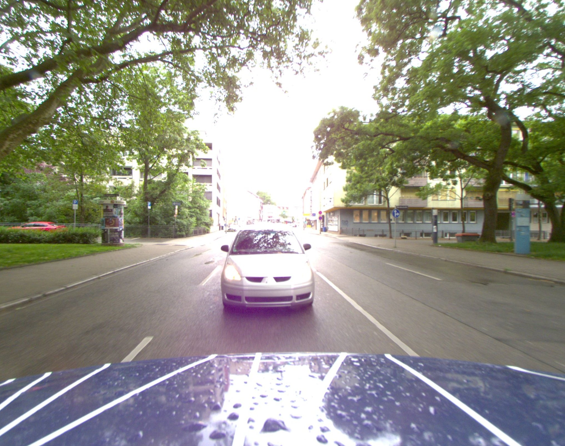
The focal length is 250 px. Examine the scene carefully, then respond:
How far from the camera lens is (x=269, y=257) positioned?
5.87 m

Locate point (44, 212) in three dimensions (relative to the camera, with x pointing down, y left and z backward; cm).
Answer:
(-103, 2346, -2271)

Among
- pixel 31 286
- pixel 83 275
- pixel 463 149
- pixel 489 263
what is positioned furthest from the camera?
pixel 463 149

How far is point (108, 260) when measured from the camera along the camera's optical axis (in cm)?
1038

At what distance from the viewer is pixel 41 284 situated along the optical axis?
6.29m

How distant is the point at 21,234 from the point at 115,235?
305 inches

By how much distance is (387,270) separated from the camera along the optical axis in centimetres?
934

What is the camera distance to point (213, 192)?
4604cm

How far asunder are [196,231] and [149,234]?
558 centimetres

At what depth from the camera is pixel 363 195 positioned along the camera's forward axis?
2975cm

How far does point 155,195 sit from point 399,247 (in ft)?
74.3

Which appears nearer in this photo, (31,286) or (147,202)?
(31,286)

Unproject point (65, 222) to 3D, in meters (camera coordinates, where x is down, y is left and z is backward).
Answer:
(-0.04, 25.43, -27.07)

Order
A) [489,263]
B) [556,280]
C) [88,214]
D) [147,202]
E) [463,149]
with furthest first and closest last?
[88,214] > [147,202] > [463,149] > [489,263] > [556,280]

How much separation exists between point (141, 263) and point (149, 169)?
18410 millimetres

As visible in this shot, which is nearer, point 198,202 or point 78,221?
point 78,221

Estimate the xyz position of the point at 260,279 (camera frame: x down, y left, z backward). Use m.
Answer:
(0.93, 0.38, -4.08)

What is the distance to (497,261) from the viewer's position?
1161 cm

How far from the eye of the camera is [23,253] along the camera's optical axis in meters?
9.85

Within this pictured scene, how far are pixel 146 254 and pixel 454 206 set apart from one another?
39.6m

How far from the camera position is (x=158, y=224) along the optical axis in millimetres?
25553

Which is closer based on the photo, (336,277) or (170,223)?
(336,277)

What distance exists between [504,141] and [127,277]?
20.7 m
